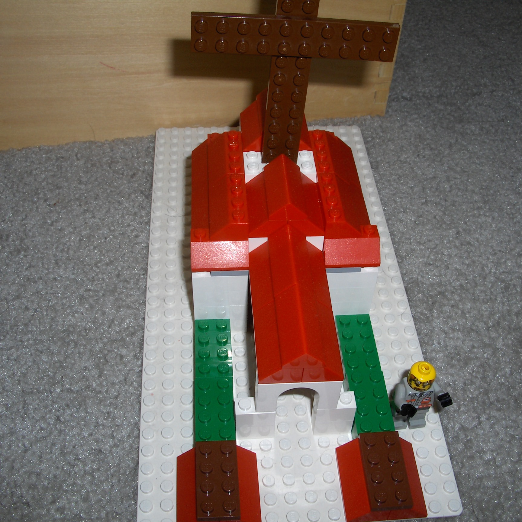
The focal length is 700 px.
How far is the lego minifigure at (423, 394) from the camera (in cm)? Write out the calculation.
Edges: (395, 429), (443, 391)
Actual size ≈ 2.4 cm
Size in pixels = √((443 − 395)² + (429 − 391)²) = 61 px
Depth = focal length × actual size / size in pixels = 700 × 2.4 / 61 = 27.5 cm
